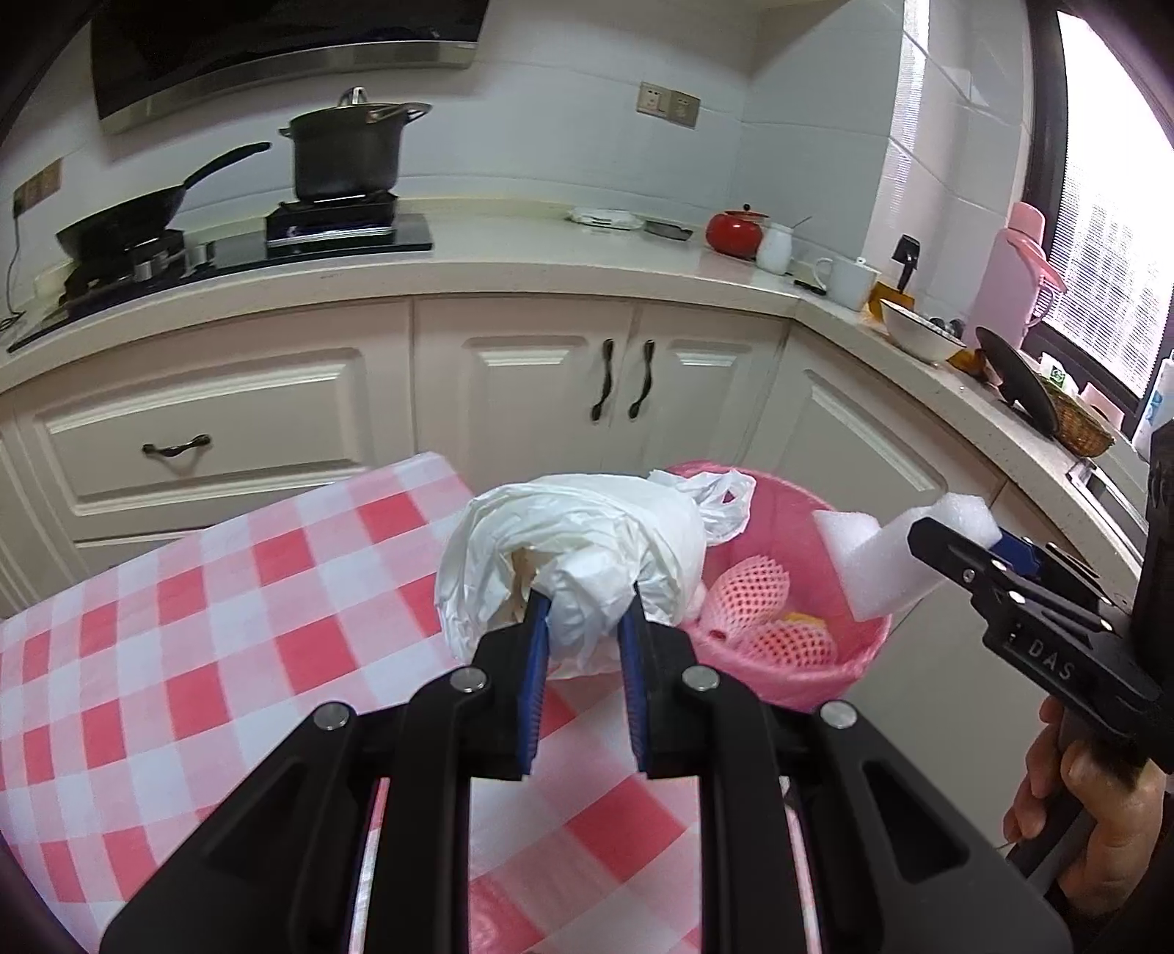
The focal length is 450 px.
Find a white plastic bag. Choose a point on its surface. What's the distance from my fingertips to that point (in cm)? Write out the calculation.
Where the fingertips would meet: at (584, 601), depth ≈ 13.1 cm
White plastic bag: at (577, 538), depth ≈ 12.0 cm
Forward = object depth − fingertip depth = 12.0 − 13.1 = -1.1 cm
Right of the fingertips ≈ -0.2 cm
Down from the fingertips ≈ -2.0 cm
Distance = √(forward² + right² + down²) = √((-1.1)² + (-0.2)² + (-2.0)²) = 2.3 cm
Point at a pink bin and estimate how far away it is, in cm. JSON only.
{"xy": [780, 531], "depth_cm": 44.7}
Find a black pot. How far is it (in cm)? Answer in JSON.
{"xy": [348, 144], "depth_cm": 46.6}
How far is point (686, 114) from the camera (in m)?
0.865
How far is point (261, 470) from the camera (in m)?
0.521
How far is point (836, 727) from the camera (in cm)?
6.3
